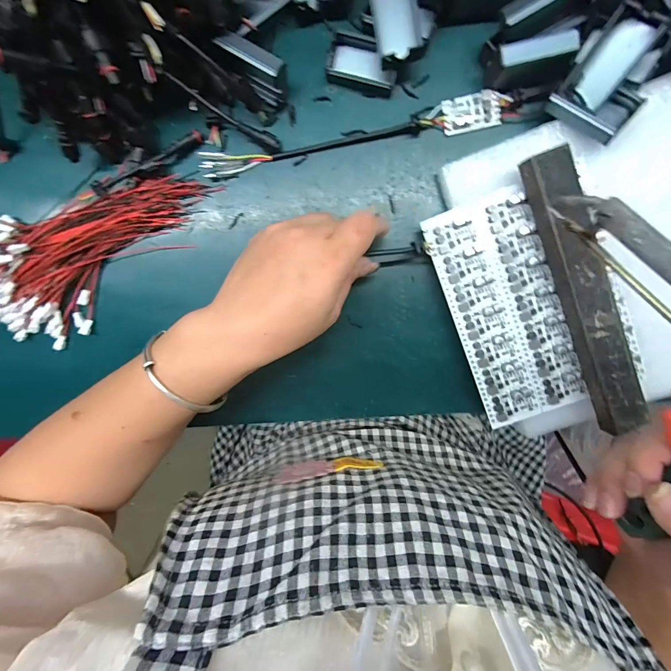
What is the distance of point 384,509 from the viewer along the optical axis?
191mm

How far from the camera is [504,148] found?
0.824 feet

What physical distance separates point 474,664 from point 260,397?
212mm

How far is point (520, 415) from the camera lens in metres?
0.277

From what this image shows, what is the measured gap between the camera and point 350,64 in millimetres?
255

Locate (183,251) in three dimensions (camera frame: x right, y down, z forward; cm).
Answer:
(-13.2, -7.3, 29.8)

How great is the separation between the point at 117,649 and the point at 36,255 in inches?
11.44

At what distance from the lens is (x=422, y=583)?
0.162 meters

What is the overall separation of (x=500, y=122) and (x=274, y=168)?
0.176m

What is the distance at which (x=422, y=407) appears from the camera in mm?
301

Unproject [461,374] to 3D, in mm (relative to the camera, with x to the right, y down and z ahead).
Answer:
(108, 33, 294)

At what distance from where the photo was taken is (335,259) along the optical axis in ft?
0.665

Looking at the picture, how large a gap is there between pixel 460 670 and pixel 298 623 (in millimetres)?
71

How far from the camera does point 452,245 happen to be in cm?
26.2

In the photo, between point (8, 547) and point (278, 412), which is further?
point (278, 412)

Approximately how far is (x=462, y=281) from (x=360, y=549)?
0.195 m

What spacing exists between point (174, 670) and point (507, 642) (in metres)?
0.135

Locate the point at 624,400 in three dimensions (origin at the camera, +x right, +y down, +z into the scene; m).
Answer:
(0.210, 0.047, 0.249)

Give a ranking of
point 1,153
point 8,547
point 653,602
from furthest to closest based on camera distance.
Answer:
point 1,153, point 653,602, point 8,547

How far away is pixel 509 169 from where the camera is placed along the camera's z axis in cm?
25.0

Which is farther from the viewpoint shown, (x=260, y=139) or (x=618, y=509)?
(x=260, y=139)

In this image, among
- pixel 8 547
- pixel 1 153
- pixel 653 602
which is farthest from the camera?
pixel 1 153
